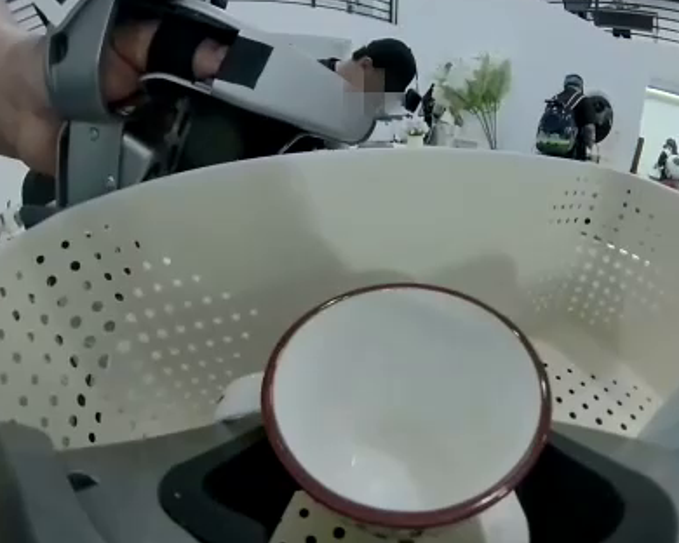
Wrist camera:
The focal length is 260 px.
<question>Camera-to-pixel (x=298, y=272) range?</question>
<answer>12.3 cm</answer>
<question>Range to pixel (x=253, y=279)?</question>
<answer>12.0 cm</answer>
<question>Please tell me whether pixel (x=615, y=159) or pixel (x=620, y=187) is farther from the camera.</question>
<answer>Pixel (x=615, y=159)</answer>
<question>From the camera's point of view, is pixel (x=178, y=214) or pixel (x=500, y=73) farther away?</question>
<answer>Pixel (x=500, y=73)</answer>
